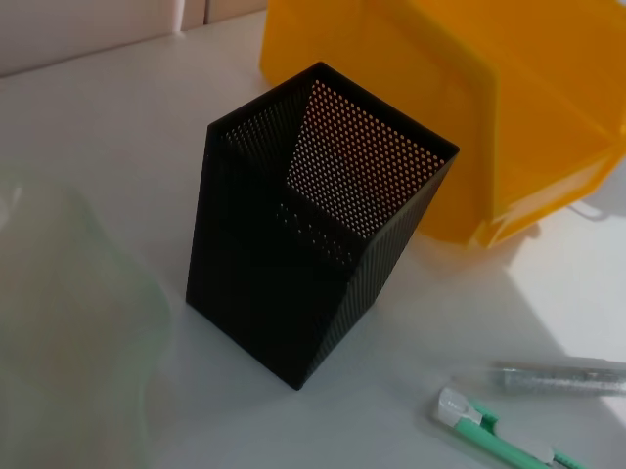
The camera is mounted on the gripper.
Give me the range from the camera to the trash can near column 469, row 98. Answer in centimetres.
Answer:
27.4
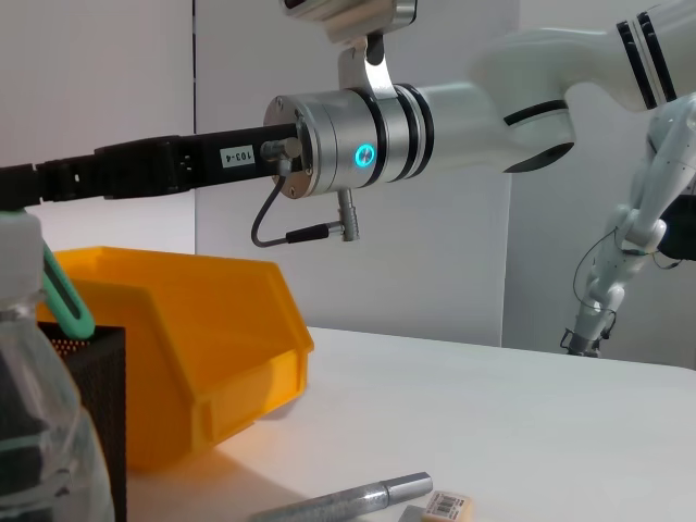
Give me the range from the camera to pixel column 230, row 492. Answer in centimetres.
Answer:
39.7
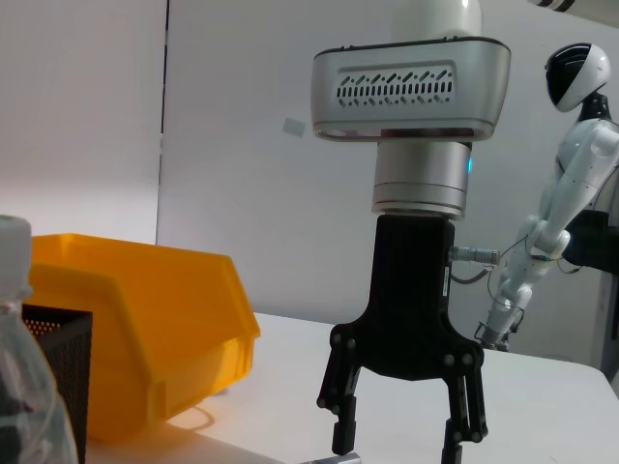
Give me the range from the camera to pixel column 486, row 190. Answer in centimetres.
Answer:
248.6
